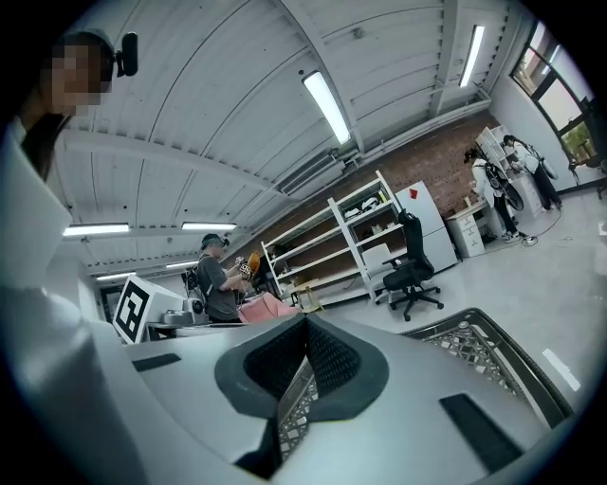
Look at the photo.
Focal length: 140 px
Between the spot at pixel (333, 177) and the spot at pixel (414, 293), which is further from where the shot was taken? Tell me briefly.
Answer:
That's the spot at pixel (333, 177).
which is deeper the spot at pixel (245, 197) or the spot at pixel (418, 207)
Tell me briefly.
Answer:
the spot at pixel (245, 197)
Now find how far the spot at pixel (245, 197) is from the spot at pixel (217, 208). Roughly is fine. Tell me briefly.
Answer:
approx 0.7 m
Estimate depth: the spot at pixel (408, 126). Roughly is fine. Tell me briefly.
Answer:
Around 2.3 m.
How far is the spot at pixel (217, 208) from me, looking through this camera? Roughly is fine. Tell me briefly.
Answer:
Looks like 2.8 m.
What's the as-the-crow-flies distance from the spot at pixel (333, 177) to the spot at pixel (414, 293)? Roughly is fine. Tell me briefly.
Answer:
I'd say 2.6 m.
